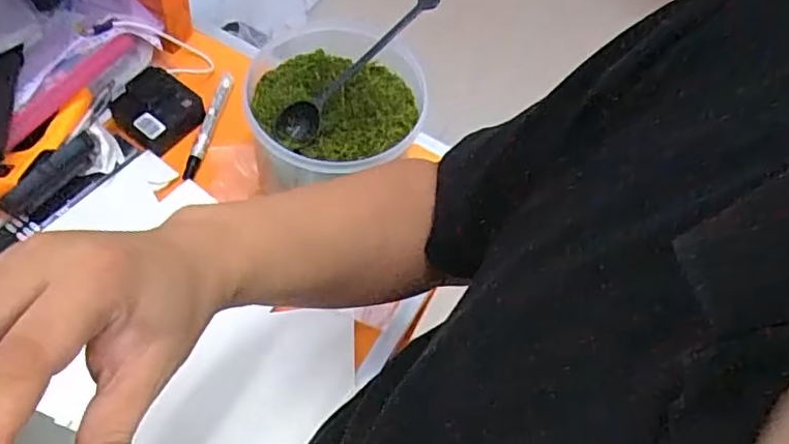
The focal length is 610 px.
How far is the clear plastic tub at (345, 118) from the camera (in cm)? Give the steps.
Edge pixels: (245, 110), (424, 109)
Real size ≈ 17.4 cm
Apparent size = √((424 - 245)² + (110 - 109)²) = 179 px
Distance from the camera = focal length · real size / apparent size = 610 · 17.4 / 179 = 59.3 cm
